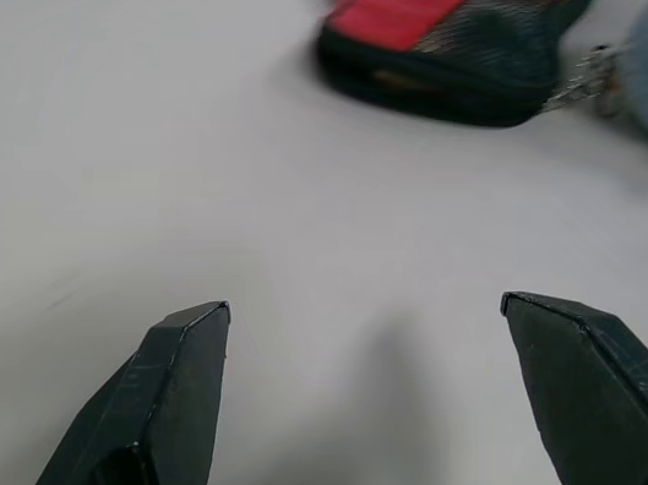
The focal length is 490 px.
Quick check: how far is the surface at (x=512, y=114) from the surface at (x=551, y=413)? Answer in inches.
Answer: distance from the surface at (x=512, y=114) to the surface at (x=551, y=413) is roughly 5.5 in
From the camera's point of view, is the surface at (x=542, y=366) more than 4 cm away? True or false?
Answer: True.
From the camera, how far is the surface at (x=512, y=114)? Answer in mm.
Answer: Measured from the camera, the surface at (x=512, y=114) is 192 mm away.
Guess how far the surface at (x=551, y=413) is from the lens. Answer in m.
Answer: The surface at (x=551, y=413) is at a depth of 0.083 m.
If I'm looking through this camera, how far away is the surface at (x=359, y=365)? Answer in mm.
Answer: The camera is separated from the surface at (x=359, y=365) by 130 mm.
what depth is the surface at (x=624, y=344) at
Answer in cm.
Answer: The surface at (x=624, y=344) appears at a camera distance of 7.2 cm.
